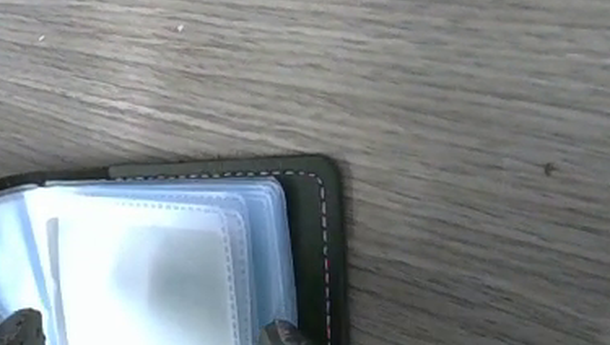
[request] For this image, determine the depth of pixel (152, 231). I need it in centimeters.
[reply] 15.5 cm
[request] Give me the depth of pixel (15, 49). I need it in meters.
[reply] 0.192 m
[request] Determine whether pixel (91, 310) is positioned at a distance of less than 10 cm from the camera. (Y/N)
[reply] N
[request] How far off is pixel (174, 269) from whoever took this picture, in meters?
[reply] 0.154 m
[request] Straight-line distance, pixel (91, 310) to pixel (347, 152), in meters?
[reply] 0.074 m
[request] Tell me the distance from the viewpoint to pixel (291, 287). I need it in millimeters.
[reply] 150 mm
